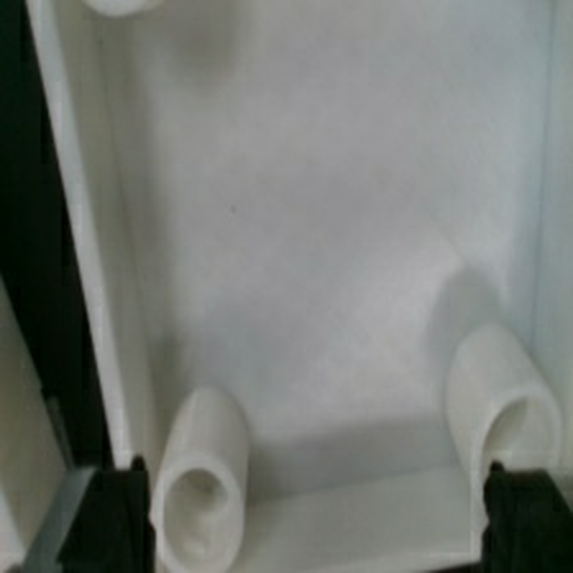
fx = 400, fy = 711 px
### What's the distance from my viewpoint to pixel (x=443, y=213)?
about 15.0 cm

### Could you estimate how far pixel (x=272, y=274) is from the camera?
about 15.2 cm

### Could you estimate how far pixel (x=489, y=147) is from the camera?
about 14.5 cm

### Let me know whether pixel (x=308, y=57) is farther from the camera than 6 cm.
yes

